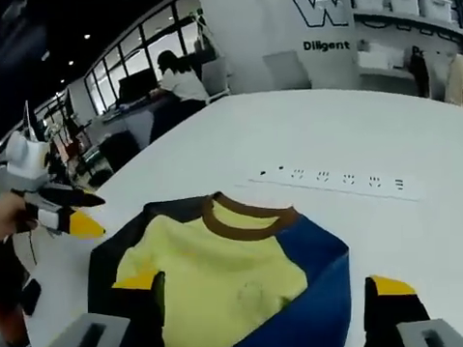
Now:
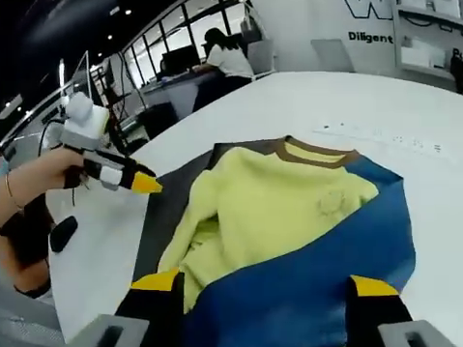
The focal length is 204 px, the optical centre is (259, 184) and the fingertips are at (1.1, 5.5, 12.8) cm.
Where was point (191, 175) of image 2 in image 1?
[121, 249]
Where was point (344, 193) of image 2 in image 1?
[262, 291]
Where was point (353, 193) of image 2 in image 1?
[272, 292]
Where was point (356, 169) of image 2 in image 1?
[288, 239]
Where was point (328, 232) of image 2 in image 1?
[245, 338]
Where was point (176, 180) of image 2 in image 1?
[110, 249]
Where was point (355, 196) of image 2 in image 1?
[274, 296]
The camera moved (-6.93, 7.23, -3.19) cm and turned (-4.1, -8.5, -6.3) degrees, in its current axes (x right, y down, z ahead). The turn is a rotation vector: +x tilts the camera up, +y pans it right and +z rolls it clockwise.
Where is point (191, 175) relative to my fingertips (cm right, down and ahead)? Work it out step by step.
Same point in image 1: (121, 249)
Lens distortion: too large to triangulate
Depth by eye ≈ 31.8 cm
Right of the camera ≈ -11.0 cm
Down from the camera ≈ -1.5 cm
From the fingertips = (right, down, depth) - fingertips = (-11.0, -1.5, 31.8) - (1.1, 5.5, 12.8) = (-12.1, -7.0, 19.0) cm
Would closing now pinch that exact spot? no
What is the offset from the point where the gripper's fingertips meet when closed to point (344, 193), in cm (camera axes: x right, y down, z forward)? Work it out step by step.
Same point in image 1: (262, 291)
Lens distortion: too large to triangulate
Depth by eye ≈ 20.6 cm
Right of the camera ≈ 9.1 cm
Down from the camera ≈ 1.0 cm
From the fingertips = (right, down, depth) - fingertips = (9.1, 1.0, 20.6) - (1.1, 5.5, 12.8) = (8.0, -4.5, 7.8) cm
Would closing now pinch that exact spot? no
